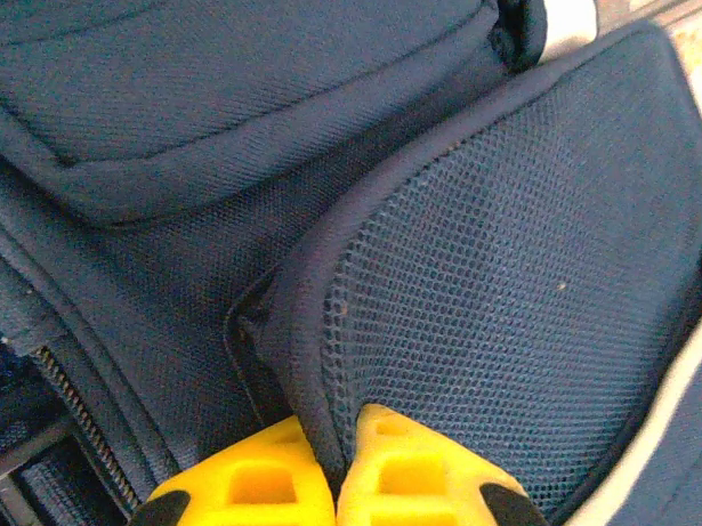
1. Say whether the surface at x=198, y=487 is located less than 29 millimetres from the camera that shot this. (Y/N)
N.
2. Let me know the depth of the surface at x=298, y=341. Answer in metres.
The camera is 0.073 metres from the surface at x=298, y=341.
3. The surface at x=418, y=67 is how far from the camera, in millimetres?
I'd estimate 111 millimetres.
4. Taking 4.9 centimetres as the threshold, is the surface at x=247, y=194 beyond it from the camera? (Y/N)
Y.
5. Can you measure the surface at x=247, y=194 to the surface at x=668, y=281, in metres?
0.145 metres
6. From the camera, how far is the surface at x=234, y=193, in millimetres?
The surface at x=234, y=193 sits about 92 millimetres away.
